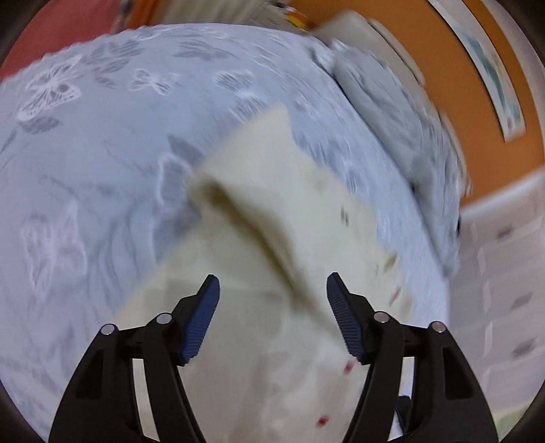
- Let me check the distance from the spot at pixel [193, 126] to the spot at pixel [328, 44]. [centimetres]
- 112.1 cm
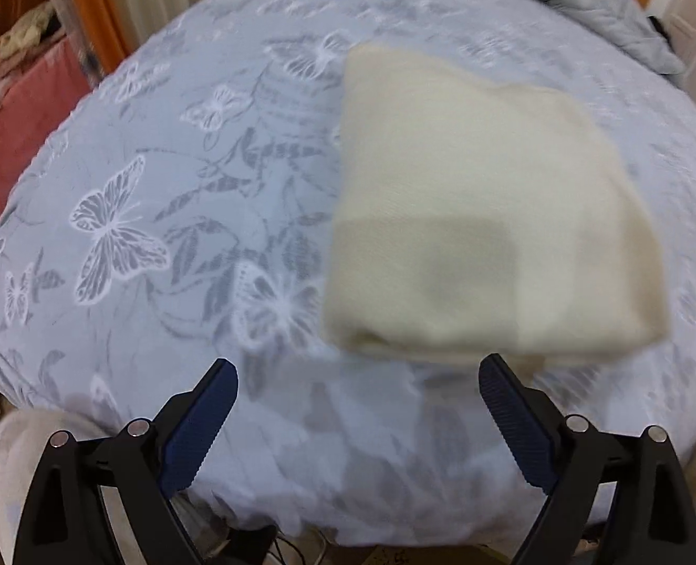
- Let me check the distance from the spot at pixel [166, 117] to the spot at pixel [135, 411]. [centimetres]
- 27.1 cm
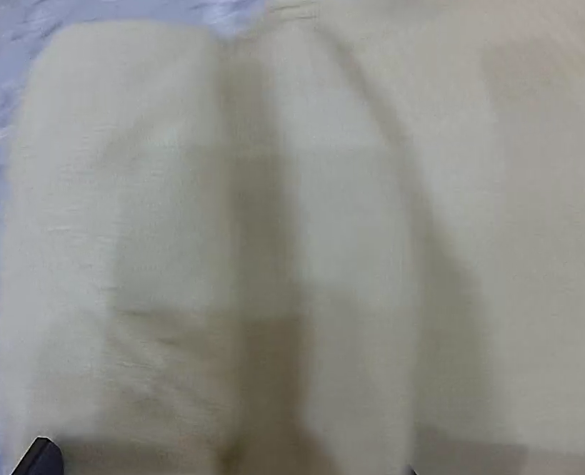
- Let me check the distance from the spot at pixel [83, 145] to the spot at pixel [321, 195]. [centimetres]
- 9.2 cm
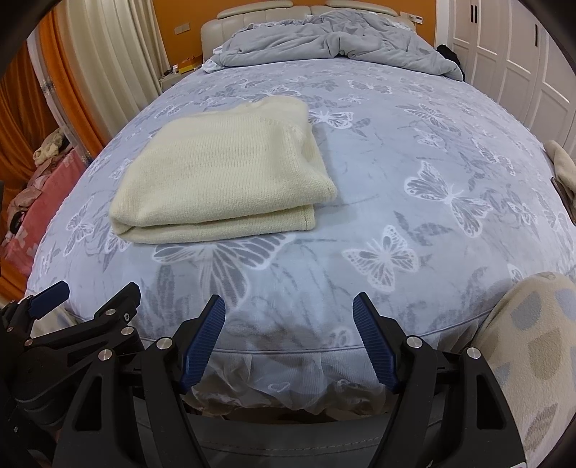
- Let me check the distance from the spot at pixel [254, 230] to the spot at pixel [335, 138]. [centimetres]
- 21.3 cm
